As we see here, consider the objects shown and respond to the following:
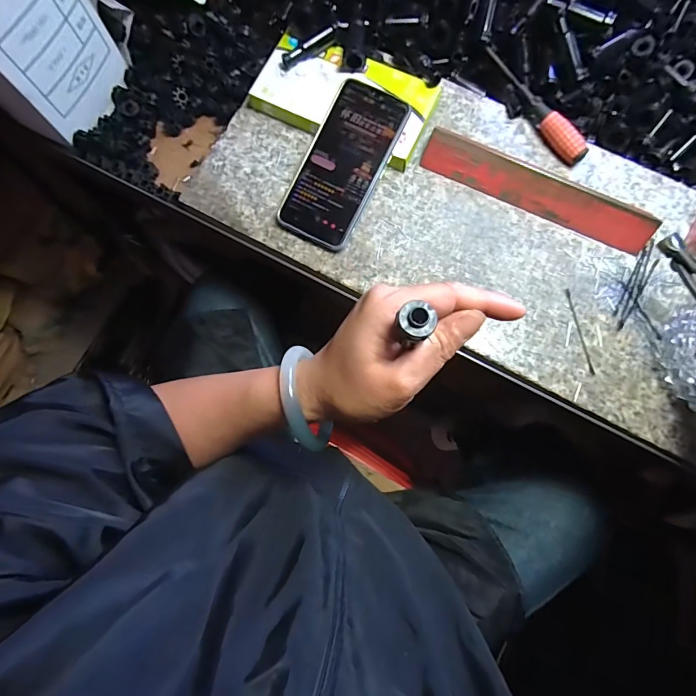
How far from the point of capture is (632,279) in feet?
1.258

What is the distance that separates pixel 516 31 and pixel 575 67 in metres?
0.072

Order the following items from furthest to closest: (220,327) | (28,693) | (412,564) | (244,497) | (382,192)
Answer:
(220,327)
(382,192)
(412,564)
(244,497)
(28,693)

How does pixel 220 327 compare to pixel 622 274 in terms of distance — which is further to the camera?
pixel 220 327

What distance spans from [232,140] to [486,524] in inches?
20.86

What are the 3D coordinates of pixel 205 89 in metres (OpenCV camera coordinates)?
(-0.158, -0.287, 0.436)

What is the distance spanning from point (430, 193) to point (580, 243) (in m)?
0.158

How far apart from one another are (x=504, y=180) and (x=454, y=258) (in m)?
0.092

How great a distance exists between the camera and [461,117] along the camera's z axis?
0.422 m

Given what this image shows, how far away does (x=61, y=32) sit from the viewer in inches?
14.31

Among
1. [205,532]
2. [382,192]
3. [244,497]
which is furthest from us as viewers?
[382,192]

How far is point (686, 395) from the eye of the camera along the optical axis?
1.144ft

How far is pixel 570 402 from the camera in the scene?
36.4cm

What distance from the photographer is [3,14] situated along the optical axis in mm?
317

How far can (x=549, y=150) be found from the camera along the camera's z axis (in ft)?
1.358

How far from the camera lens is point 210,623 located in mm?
199

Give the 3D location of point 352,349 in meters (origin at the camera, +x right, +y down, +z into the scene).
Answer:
(0.002, 0.001, 0.210)

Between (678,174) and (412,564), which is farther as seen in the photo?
(678,174)

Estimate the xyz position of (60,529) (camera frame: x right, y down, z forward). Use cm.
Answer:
(-13.9, 8.8, 19.0)

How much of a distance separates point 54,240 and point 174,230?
1.789ft

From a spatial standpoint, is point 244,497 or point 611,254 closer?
point 244,497

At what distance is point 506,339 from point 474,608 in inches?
12.27

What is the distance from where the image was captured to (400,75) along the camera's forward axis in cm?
40.7
